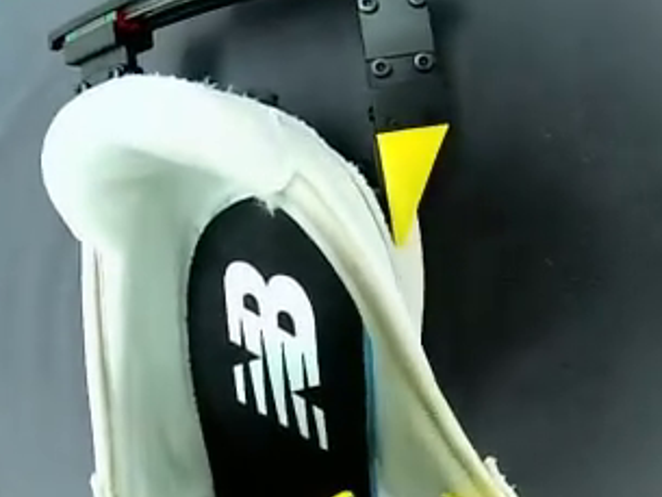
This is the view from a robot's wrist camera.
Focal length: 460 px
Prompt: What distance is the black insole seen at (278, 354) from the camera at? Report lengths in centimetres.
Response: 13.5 centimetres.

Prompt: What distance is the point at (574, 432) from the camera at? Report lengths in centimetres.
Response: 14.6 centimetres.

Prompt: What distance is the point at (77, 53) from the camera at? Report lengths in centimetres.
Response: 13.3 centimetres.

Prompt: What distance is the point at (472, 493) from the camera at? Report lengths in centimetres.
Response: 9.6 centimetres.

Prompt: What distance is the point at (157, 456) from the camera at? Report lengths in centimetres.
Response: 11.5 centimetres.

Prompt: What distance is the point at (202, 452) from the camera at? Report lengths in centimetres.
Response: 13.5 centimetres.

